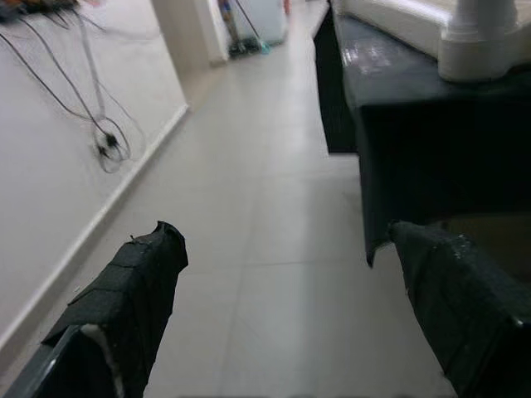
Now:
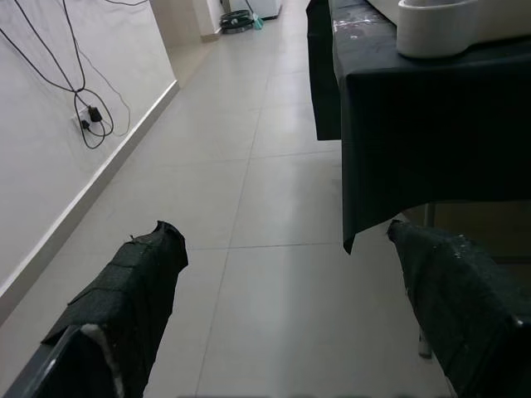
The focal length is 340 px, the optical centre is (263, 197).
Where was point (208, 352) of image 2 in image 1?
[226, 371]
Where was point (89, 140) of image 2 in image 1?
[106, 165]
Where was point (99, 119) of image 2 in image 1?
[116, 145]
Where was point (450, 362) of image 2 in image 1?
on the gripper
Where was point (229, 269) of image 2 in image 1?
[244, 288]
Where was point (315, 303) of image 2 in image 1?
[331, 320]
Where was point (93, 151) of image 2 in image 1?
[110, 175]
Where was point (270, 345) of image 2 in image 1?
[288, 363]
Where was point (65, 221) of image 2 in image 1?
[84, 244]
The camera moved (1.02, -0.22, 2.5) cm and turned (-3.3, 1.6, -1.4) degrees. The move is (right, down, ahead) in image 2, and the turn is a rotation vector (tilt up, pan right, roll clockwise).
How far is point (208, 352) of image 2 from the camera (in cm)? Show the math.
Match in image 1: (226, 371)
Lens distortion: small
Corrected for the turn = (226, 371) rotated by (3.3, -1.6, 1.4) degrees = (214, 346)
Disparity in x = 214 − 208 = 6 px, too small to triangulate
Estimated depth ≈ 86.8 cm
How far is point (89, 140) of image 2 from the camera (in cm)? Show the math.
Match in image 1: (106, 165)
Lens distortion: small
Corrected for the turn = (106, 165) rotated by (3.3, -1.6, 1.4) degrees = (94, 141)
Disparity in x = 94 − 89 = 5 px, too small to triangulate
Estimated depth ≈ 145.6 cm
